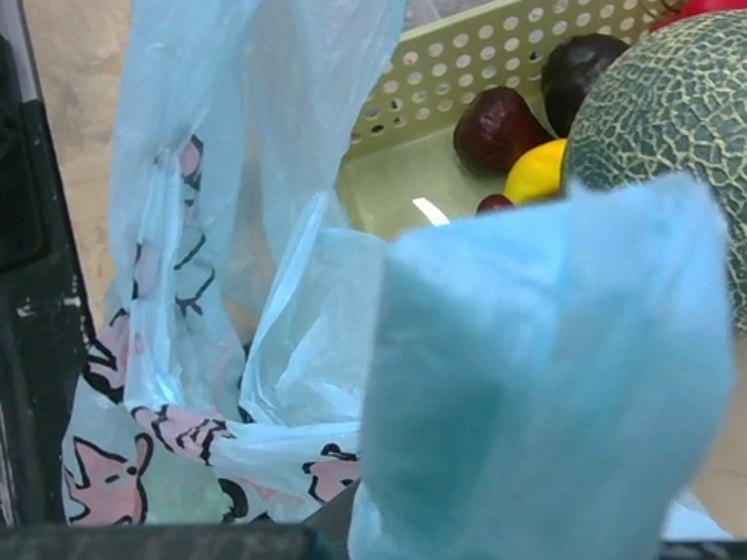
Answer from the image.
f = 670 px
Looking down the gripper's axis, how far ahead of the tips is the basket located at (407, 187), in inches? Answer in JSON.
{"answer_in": 10.4}
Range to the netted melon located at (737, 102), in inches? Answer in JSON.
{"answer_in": 7.9}
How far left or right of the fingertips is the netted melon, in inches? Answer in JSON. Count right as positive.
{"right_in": 3.5}
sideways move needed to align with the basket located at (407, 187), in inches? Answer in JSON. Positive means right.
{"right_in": -0.9}
